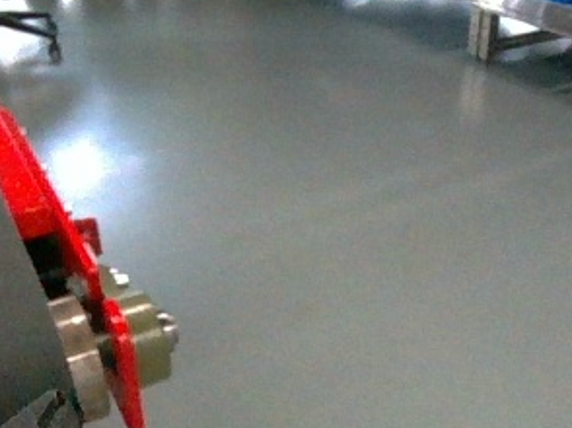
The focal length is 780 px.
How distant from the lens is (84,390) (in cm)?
48.5

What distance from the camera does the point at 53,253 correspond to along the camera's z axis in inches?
23.38

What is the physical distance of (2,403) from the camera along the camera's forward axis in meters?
0.459

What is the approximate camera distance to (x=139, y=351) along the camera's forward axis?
0.488m

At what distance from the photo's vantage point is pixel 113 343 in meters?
0.483
